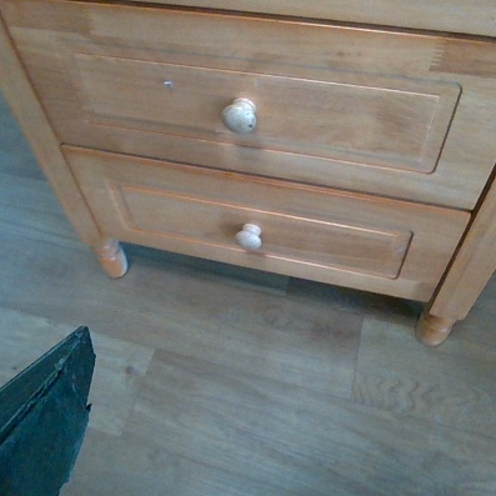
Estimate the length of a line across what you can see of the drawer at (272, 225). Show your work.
Physical size ≈ 36.7 cm
Opposite edges: (83, 192), (449, 257)
Size in pixels = √((449 - 83)² + (257 - 192)²) = 372 px
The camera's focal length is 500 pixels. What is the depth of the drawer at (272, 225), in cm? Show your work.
Distance from the camera = focal length · physical size / size in pixels = 500 · 36.7 / 372 = 49.3 cm
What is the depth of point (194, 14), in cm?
32.2
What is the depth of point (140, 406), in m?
0.567
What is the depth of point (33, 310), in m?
0.656
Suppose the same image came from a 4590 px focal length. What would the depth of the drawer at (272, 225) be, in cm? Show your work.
Distance from the camera = focal length · physical size / size in pixels = 4590 · 36.7 / 372 = 452.8 cm
